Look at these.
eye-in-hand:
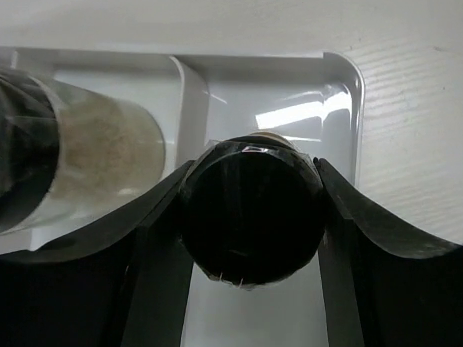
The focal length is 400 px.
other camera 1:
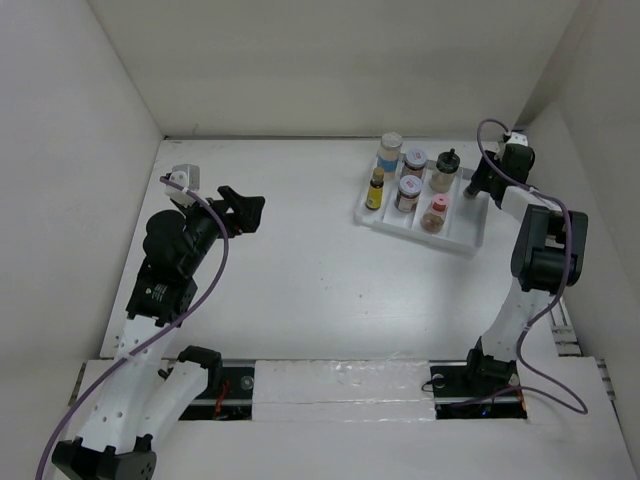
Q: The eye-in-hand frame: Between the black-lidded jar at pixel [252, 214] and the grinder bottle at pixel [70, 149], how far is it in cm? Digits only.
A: 7.7
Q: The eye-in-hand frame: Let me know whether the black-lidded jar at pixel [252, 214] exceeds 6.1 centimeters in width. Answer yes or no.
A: no
